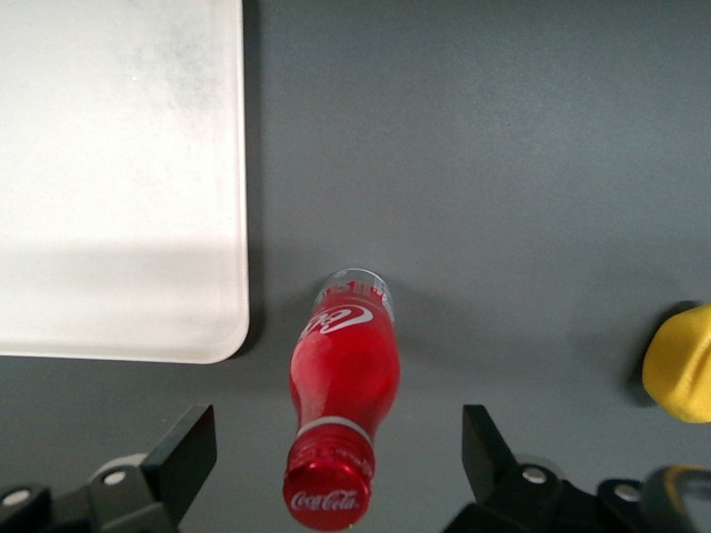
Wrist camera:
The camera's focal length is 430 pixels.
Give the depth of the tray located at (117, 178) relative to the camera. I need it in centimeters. 28.2 cm.
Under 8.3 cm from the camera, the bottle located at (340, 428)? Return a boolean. False
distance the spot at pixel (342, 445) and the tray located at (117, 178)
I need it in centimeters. 24.6 cm.
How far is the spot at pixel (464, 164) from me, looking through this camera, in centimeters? 27.9 cm.
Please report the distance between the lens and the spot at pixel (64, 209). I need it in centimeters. 28.7 cm.
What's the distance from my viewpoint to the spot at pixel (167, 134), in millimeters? 275 mm.
